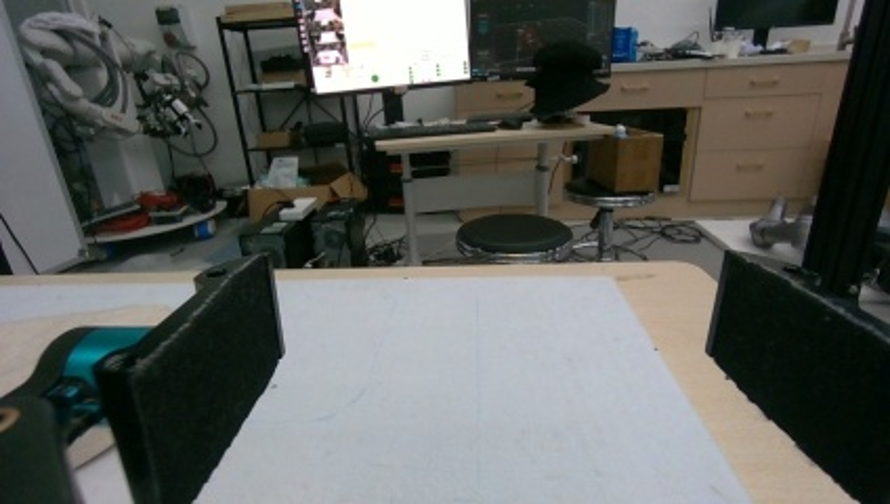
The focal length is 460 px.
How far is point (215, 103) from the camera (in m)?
3.188
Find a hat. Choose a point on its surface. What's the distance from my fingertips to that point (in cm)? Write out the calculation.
Where the fingertips would meet: at (480, 277), depth ≈ 11.2 cm
Hat: at (563, 82), depth ≈ 151.1 cm
Forward = object depth − fingertip depth = 151.1 − 11.2 = 139.9 cm
Right of the fingertips ≈ 38.6 cm
Down from the fingertips ≈ -56.5 cm
Straight-line distance = √(forward² + right² + down²) = √(139.9² + 38.6² + (-56.5)²) = 155.7 cm
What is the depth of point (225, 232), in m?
2.845
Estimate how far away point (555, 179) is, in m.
2.530
